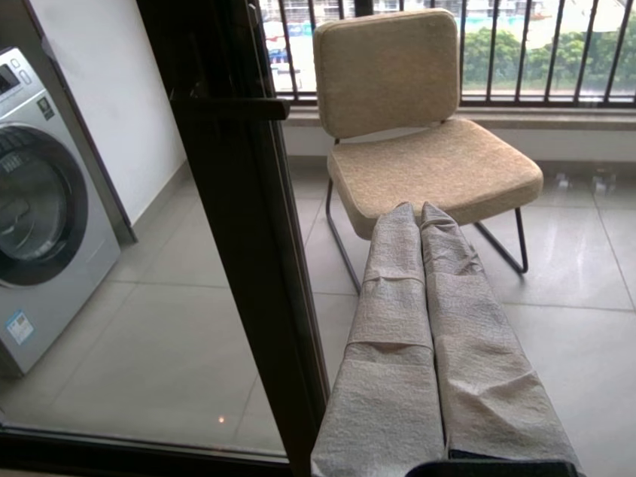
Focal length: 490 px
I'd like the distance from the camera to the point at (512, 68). Roughly 194.3 centimeters
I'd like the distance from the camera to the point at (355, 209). Roughly 138.4 centimeters
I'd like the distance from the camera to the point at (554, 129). Roughly 189.6 centimeters
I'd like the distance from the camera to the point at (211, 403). Roughly 141.7 centimeters
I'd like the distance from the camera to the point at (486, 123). Roughly 195.2 centimeters
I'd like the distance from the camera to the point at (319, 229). Roughly 195.5 centimeters
